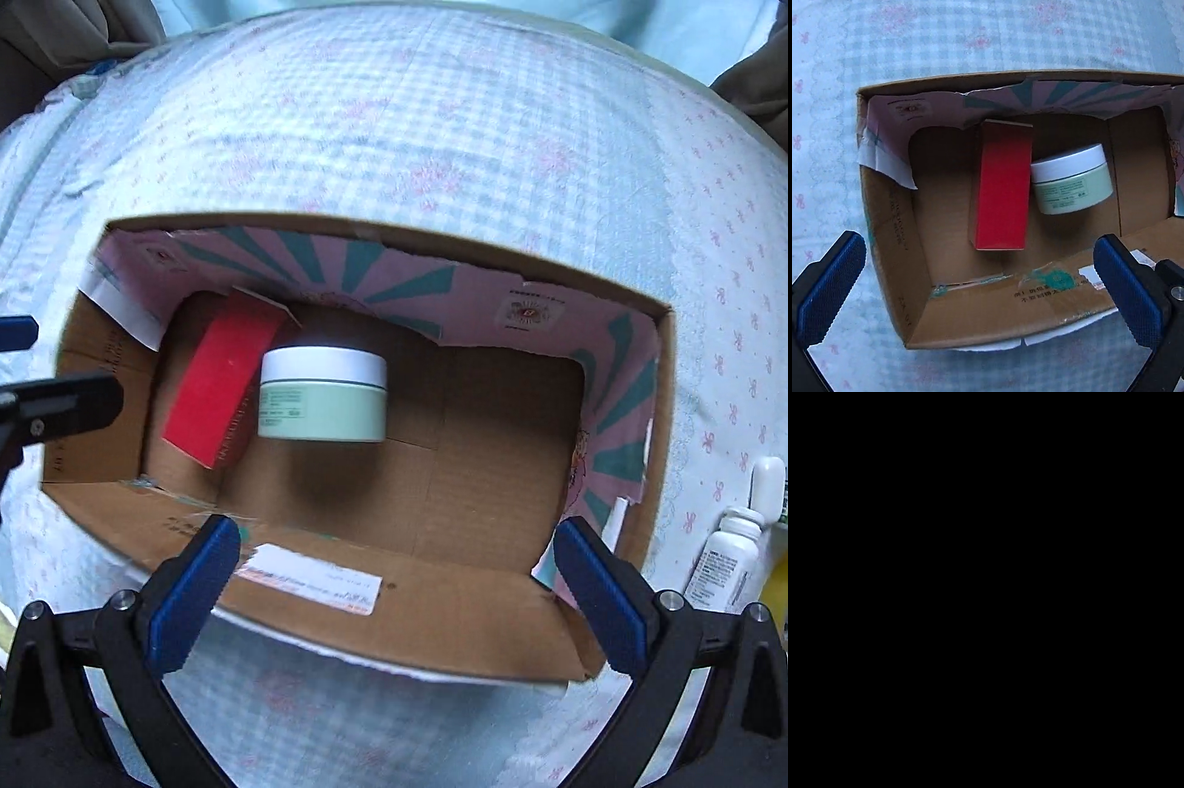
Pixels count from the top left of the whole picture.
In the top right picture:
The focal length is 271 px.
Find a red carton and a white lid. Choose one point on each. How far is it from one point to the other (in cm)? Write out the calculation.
Red carton: pixel (1003, 188), depth ≈ 20.7 cm
White lid: pixel (1068, 163), depth ≈ 19.3 cm
Gap across the image ≈ 5.2 cm
Depth gap = 20.7 - 19.3 = 1.4 cm
Straight-line distance = √(gap across the image² + depth gap²) = √(5.2² + 1.4²) = 5.4 cm
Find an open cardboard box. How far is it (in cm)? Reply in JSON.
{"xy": [936, 311], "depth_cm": 18.3}
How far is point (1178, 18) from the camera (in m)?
0.282
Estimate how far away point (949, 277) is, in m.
0.235
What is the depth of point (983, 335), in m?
0.149
